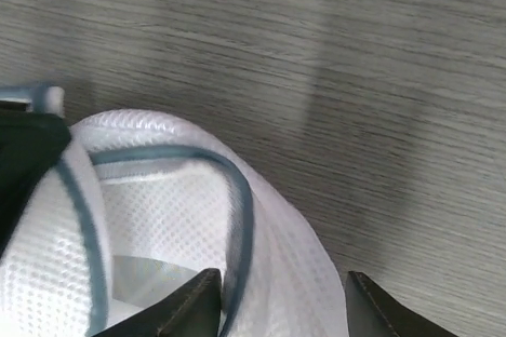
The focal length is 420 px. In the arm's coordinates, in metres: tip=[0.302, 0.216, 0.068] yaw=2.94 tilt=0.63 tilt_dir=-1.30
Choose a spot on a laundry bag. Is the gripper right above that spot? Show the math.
Laundry bag: at (147, 203)
Going straight down, the gripper lands at: (290, 267)
Gap right in the picture ≈ -0.069 m
Gap up in the picture ≈ 0.016 m
Picture right, in the arm's axes = (cos(yaw), sin(yaw)) = (cos(2.94), sin(2.94)) = (-0.980, 0.200)
Picture up, in the arm's axes = (-sin(yaw), cos(yaw)) = (-0.200, -0.980)
Move = gap right × picture right + gap up × picture up = -0.069 × (-0.980, 0.200) + 0.016 × (-0.200, -0.980) = (0.064, -0.029) m
New position = tip + move = (0.302, 0.216) + (0.064, -0.029) = (0.366, 0.187) m
Length of the move = √(0.064² + (-0.029)²) = 0.070 m
Lined up (within 0.02 m)? 0.070 ≥ 0.02, so no
